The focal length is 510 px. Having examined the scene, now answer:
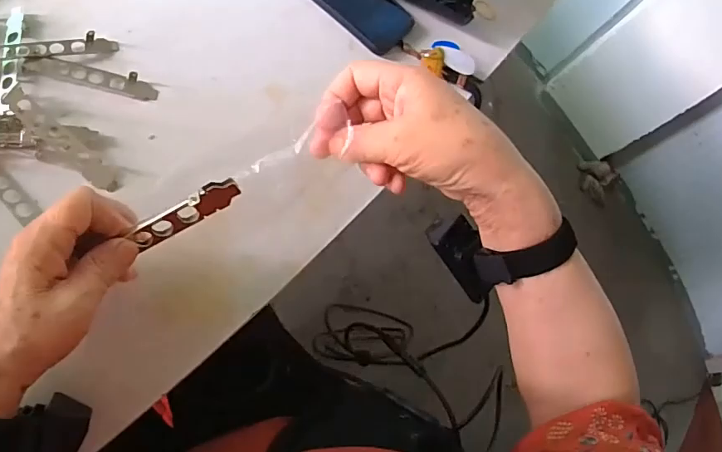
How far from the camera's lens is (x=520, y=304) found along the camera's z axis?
0.350 metres

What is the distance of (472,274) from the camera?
380mm

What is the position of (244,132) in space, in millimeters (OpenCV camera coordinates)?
(-94, -77, 407)

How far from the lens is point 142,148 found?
1.213 ft

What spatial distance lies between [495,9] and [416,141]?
0.394 metres

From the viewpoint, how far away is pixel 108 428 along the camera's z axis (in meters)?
0.304

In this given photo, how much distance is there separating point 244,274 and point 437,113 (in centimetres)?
18.5

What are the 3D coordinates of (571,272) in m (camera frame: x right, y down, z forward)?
(0.146, 0.029, 0.324)

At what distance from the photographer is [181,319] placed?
0.343m

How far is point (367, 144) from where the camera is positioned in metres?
0.324

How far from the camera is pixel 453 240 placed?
1.241ft

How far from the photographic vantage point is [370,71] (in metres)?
0.336

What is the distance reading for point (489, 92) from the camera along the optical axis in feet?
5.530

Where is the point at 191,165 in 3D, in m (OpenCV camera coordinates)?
(-0.132, -0.049, 0.383)
